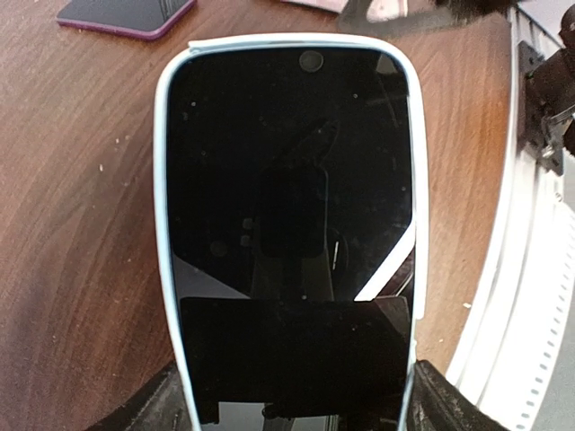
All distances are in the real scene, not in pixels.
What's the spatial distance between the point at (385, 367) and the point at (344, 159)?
66 millimetres
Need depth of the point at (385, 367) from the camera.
86 millimetres
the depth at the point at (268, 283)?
85 millimetres
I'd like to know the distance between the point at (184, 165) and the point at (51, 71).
240 millimetres
